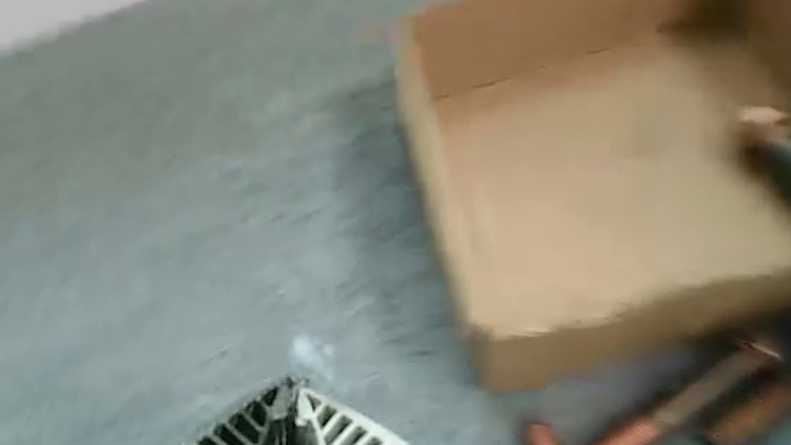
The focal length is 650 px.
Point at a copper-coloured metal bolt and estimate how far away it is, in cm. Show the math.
Pixel: (757, 418)
Edges: (742, 402), (765, 435)
Size in the image = √((765 - 742)² + (435 - 402)²) = 40 px
True size ≈ 1.3 cm
Distance from the camera = focal length × true size / size in the image = 650 × 1.3 / 40 = 21.1 cm
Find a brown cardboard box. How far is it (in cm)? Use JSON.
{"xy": [607, 231], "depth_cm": 25.3}
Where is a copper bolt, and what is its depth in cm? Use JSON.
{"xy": [645, 429], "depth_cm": 20.9}
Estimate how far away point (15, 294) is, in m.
0.338
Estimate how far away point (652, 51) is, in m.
0.292
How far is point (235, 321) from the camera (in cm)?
28.8
